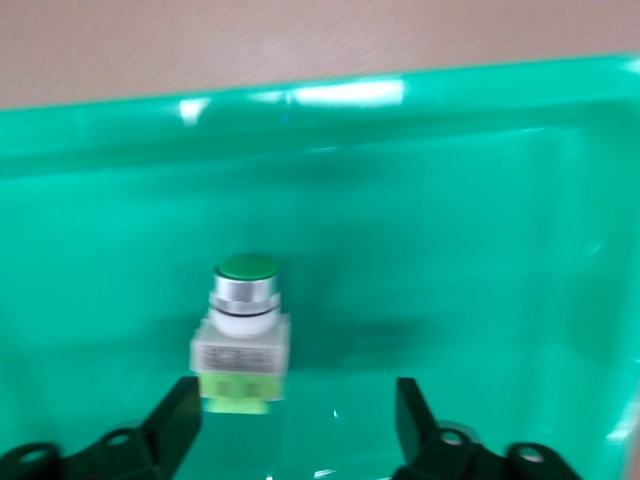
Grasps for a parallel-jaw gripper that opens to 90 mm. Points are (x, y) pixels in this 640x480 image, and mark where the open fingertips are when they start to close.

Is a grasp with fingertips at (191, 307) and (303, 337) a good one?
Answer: Yes

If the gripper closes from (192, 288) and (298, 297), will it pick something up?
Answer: Yes

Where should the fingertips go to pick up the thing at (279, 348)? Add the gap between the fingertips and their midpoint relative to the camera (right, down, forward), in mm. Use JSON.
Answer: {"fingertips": [[181, 325], [310, 324]], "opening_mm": 59, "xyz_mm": [-35, 37, 179]}

